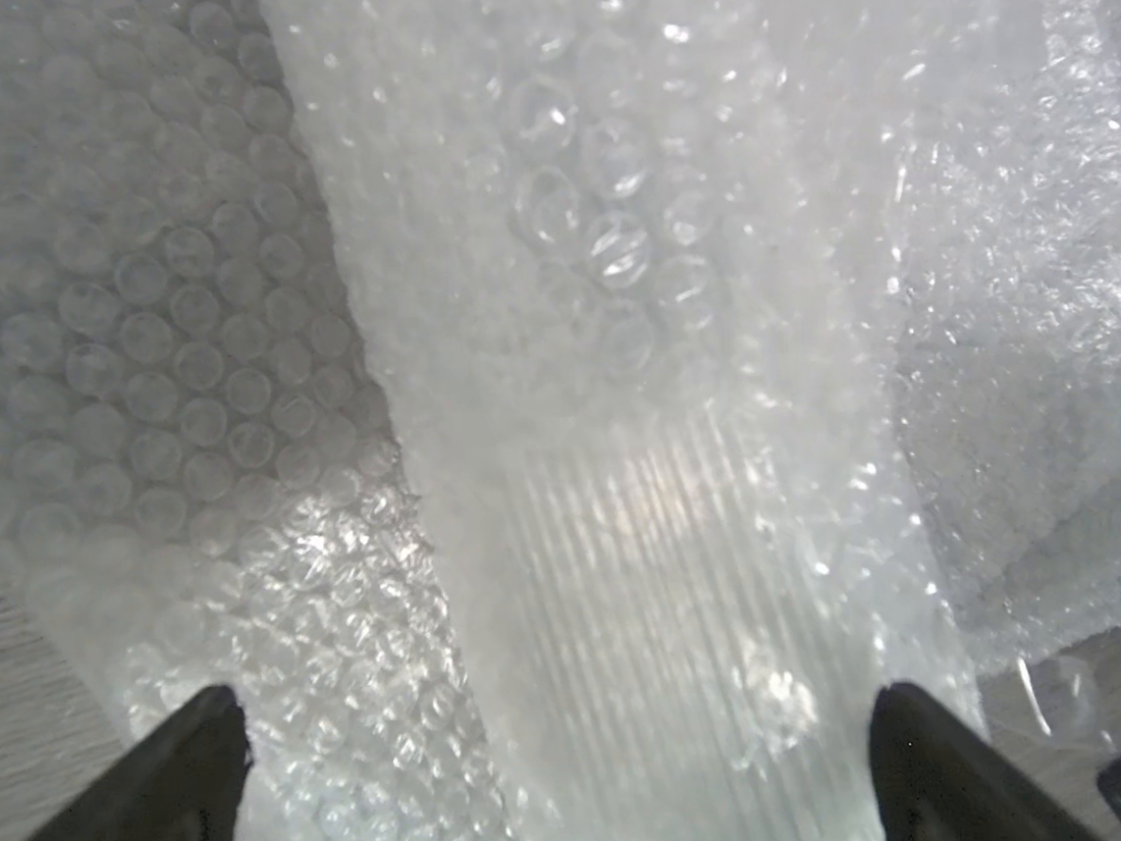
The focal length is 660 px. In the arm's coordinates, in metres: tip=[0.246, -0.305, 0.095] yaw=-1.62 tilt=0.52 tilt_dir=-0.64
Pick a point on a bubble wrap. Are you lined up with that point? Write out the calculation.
Bubble wrap: pixel (8, 158)
Going straight down, the gripper lands at: (455, 556)
Gap right in the image: about -0.087 m
Gap up in the image: about 0.085 m
Image right, in the arm's axes = (cos(yaw), sin(yaw)) = (cos(-1.62), sin(-1.62)) = (-0.049, -0.999)
Image up, in the arm's axes = (-sin(yaw), cos(yaw)) = (0.999, -0.049)
Move = gap right * image right + gap up * image up = -0.087 * (-0.049, -0.999) + 0.085 * (0.999, -0.049) = (0.089, 0.083) m
New position = tip + move = (0.246, -0.305) + (0.089, 0.083) = (0.335, -0.222) m
Length of the move = sqrt(0.089^2 + 0.083^2) = 0.122 m
Lined up (within 0.02 m)? 0.122 >= 0.02, so no
